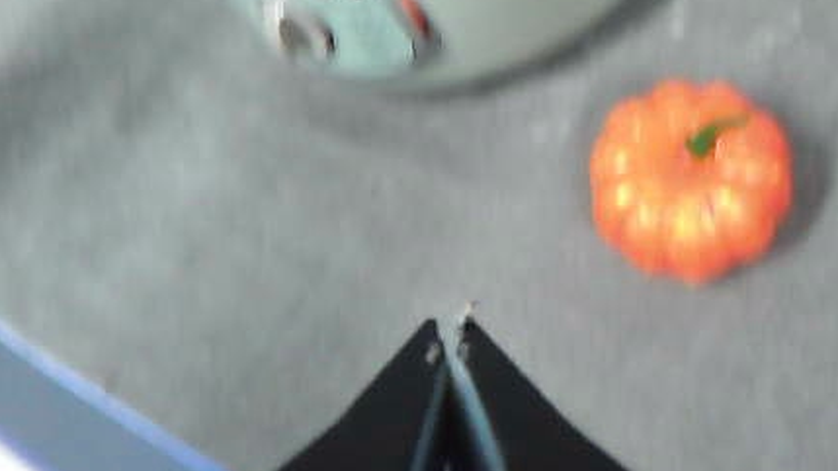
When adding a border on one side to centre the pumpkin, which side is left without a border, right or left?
left

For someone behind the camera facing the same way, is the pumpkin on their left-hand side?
no

